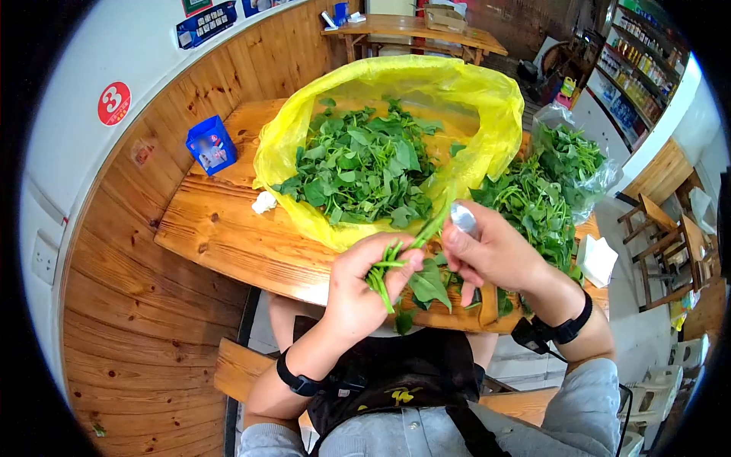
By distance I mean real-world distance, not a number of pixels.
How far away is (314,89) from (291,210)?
246 millimetres

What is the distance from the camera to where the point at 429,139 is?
1.796 ft

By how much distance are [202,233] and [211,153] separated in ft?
0.65

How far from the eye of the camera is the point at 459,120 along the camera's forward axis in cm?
57.4

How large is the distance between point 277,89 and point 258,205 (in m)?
0.85

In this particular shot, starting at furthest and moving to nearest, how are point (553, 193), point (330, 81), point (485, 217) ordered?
point (330, 81)
point (553, 193)
point (485, 217)

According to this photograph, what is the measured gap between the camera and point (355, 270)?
0.20m

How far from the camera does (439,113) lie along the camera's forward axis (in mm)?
594

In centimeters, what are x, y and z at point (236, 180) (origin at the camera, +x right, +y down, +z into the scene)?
(-35.2, -11.2, 49.6)

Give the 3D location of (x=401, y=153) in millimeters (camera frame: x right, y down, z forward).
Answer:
(40, -127, 400)

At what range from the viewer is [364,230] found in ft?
1.28

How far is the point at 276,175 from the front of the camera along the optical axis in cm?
41.0

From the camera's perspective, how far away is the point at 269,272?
393 millimetres

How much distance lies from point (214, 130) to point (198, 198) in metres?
0.18

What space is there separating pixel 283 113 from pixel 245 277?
336 mm

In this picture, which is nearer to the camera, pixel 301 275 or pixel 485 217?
pixel 485 217

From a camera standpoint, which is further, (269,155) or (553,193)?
(269,155)

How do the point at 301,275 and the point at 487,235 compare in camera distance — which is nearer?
the point at 487,235

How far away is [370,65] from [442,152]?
258 millimetres

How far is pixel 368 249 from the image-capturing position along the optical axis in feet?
0.67

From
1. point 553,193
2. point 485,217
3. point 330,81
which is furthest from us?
point 330,81

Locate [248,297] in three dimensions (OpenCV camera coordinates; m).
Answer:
(-0.641, 0.356, 0.988)

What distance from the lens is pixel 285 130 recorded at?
0.44m
